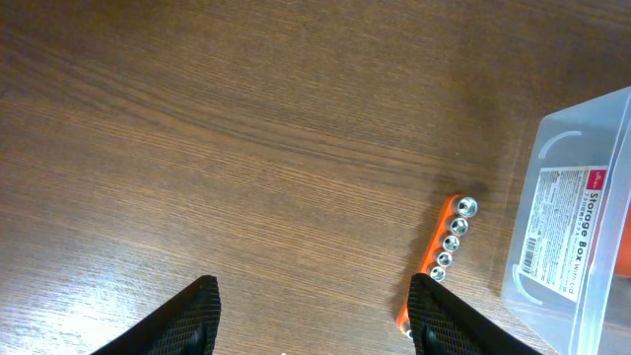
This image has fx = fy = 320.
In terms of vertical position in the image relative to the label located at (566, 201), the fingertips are further down.
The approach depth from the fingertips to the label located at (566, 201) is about 0.13 m.
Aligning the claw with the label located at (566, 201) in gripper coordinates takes 0.18 m right and 0.04 m down.
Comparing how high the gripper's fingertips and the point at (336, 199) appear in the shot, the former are lower.
